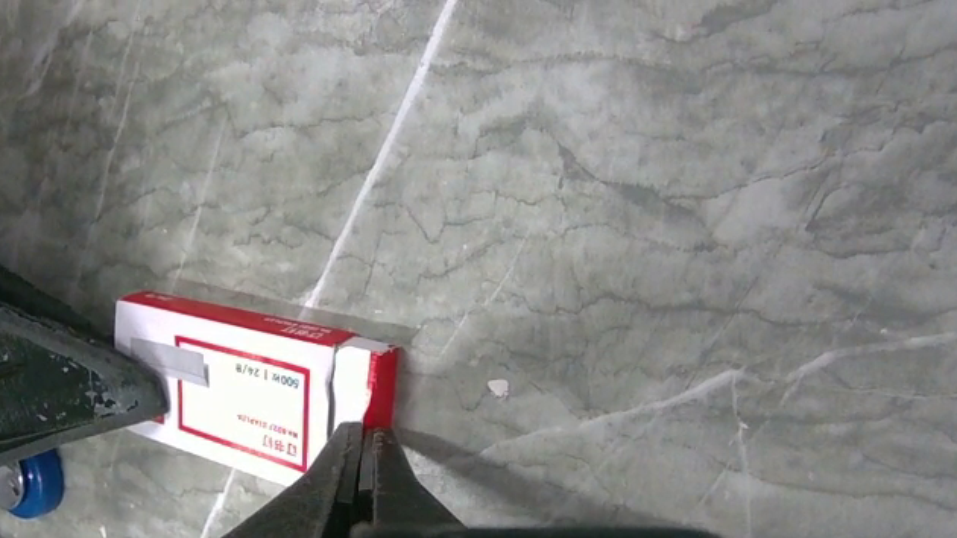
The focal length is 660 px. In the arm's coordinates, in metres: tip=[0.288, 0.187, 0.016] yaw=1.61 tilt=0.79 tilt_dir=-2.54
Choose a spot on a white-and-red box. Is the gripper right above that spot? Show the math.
White-and-red box: at (272, 377)
Going straight down, the gripper lands at: (391, 428)
Error right in the picture ≈ -0.027 m
Error up in the picture ≈ 0.012 m
Picture right, in the arm's axes = (cos(yaw), sin(yaw)) = (cos(1.61), sin(1.61)) = (-0.039, 0.999)
Picture up, in the arm's axes = (-sin(yaw), cos(yaw)) = (-0.999, -0.039)
Move = error right × picture right + error up × picture up = -0.027 × (-0.039, 0.999) + 0.012 × (-0.999, -0.039) = (-0.011, -0.027) m
Goal = tip + move = (0.288, 0.187) + (-0.011, -0.027) = (0.277, 0.160) m
Distance to move = √((-0.011)² + (-0.027)²) = 0.029 m
Lined up (within 0.02 m)? 0.029 ≥ 0.02, so no
